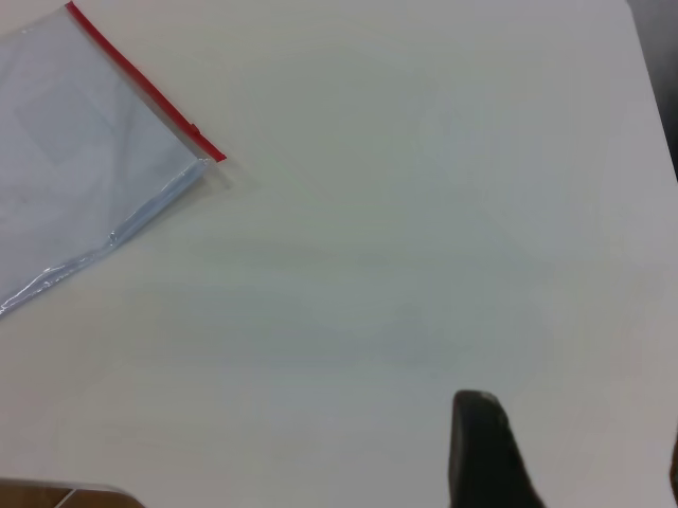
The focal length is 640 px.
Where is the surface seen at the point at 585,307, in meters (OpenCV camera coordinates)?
(0.200, 0.038, 0.515)

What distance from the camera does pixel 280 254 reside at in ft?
1.779

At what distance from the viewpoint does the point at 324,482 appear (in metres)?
0.451

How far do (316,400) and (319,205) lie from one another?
175mm

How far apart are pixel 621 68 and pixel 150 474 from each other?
1.837 feet

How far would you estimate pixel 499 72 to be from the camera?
63.4 centimetres

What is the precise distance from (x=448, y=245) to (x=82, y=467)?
0.328m

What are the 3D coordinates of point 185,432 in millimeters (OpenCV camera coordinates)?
(-107, 125, 469)

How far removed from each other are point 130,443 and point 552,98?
1.570 ft

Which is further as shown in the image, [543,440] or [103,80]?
[103,80]

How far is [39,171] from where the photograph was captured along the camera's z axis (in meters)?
0.587

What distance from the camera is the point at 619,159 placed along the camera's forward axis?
0.583m

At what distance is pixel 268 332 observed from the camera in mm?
506

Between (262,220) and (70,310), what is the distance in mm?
171

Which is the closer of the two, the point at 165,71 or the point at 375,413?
the point at 375,413

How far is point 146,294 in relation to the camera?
1.720 ft

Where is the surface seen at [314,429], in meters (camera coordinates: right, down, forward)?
(-0.014, 0.124, 0.469)

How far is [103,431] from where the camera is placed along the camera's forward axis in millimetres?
469

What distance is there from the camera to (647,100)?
2.015ft

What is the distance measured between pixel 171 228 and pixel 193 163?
0.069 meters
